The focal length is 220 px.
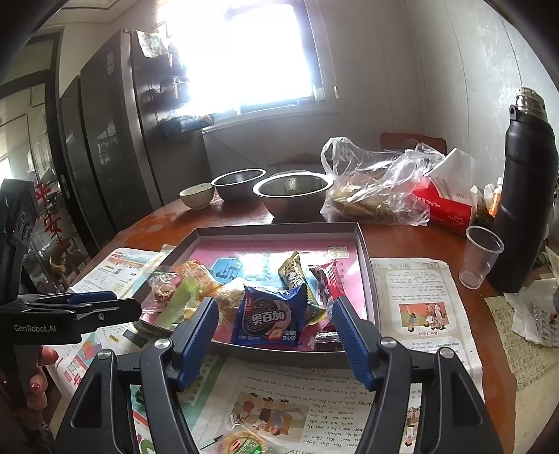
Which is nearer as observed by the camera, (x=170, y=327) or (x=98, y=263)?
(x=170, y=327)

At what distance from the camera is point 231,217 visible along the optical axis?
0.516m

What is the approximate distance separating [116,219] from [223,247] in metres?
1.141

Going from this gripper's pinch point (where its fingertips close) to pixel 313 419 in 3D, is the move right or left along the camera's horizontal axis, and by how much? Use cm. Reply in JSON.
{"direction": "right", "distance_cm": 3.0}

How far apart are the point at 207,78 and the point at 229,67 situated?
176mm

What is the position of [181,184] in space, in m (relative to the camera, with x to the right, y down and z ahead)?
(-0.560, -0.350, 1.131)

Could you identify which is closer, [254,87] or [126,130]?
[126,130]

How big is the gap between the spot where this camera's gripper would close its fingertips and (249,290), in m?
0.089

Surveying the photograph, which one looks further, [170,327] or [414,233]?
[414,233]

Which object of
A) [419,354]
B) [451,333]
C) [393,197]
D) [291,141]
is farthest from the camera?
[291,141]

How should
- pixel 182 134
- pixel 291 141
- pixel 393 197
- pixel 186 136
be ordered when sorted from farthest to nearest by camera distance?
pixel 291 141 > pixel 186 136 > pixel 182 134 > pixel 393 197

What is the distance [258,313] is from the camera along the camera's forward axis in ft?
0.656

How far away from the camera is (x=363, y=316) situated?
20.9cm

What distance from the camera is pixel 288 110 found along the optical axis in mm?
1145

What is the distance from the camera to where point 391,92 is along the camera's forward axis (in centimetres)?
92.9

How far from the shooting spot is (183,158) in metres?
1.121

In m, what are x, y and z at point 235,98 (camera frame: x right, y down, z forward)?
(-0.291, -1.010, 1.216)

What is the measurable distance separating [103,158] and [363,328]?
137.5 centimetres

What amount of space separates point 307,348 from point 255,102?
1501 mm

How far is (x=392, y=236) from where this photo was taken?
1.147 feet

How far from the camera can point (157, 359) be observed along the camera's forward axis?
6.4cm

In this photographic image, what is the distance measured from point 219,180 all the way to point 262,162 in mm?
801

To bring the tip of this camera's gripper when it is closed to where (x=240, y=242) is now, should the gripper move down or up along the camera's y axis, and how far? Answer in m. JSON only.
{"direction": "up", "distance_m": 0.040}

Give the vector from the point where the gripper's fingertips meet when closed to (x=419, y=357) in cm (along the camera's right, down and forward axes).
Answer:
(5.8, 1.1, -6.3)

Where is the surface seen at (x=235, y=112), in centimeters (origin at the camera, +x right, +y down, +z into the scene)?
(-28.4, -89.7, 124.5)

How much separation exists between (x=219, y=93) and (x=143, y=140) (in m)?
0.719

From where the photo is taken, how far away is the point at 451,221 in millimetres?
314
